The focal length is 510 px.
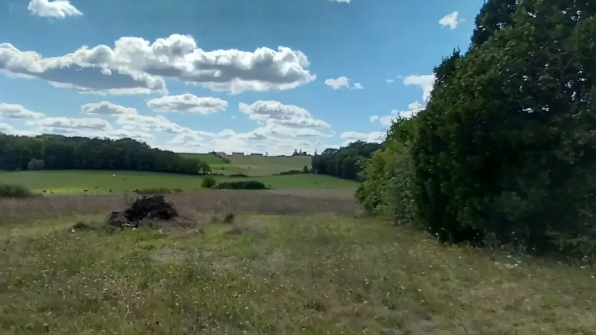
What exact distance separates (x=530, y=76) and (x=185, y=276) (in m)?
6.93

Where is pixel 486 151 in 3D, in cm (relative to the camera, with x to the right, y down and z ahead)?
(356, -29, 980)

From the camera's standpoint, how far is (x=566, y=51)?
8.72 metres

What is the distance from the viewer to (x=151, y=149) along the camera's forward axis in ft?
141

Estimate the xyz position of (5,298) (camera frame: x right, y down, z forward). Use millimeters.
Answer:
(-3603, 1623, 6054)

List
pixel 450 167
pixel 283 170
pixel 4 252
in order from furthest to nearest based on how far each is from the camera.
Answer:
pixel 283 170
pixel 450 167
pixel 4 252

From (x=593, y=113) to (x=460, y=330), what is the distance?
4.93m

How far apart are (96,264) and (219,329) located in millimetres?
3687

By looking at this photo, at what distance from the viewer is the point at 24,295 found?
20.5 ft

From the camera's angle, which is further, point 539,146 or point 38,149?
point 38,149

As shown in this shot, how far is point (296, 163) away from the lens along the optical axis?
57.4 metres

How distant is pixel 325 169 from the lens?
47.2m

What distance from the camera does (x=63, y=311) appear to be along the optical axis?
569cm

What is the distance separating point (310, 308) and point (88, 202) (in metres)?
17.4

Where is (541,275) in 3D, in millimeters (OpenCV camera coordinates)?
(3609, 1607, 7585)

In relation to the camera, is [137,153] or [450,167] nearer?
[450,167]

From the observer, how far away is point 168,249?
33.4 ft

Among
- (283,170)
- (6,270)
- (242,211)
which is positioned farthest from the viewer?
(283,170)

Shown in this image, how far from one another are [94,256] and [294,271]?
3589mm

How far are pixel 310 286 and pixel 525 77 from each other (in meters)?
5.63

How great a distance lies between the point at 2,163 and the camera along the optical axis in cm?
3267

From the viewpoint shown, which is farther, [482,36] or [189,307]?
[482,36]

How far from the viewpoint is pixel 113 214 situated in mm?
14248
